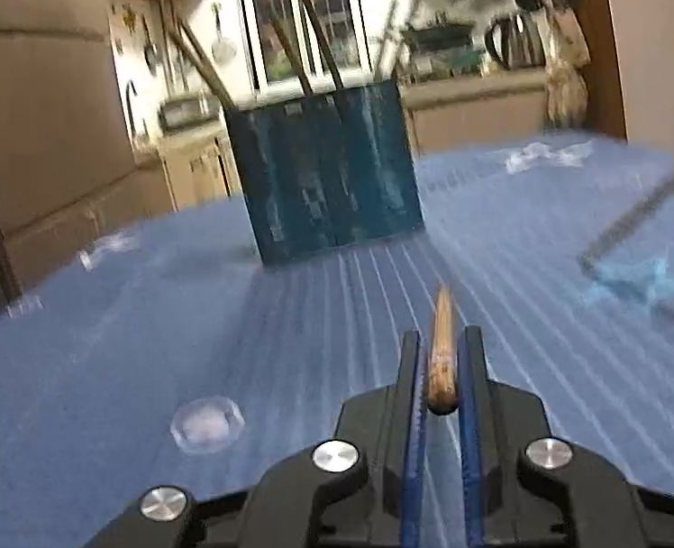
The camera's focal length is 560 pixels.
In this photo, of the table located at 82,387 and the surface at 201,445, the one closer to the camera is the surface at 201,445.
In this photo, of the surface at 116,22 and the blue utensil holder located at 327,179, the one closer to the camera is the blue utensil holder located at 327,179.
In this photo, of the surface at 416,296 and the surface at 508,67, the one closer to the camera is the surface at 416,296.
In this photo, of the surface at 181,417 and the surface at 354,461, the one closer to the camera is the surface at 354,461.
The distance from the camera to the surface at 85,424 is 27.9 cm.
distance from the blue utensil holder located at 327,179 to the surface at 116,22 is roughly 277.3 cm
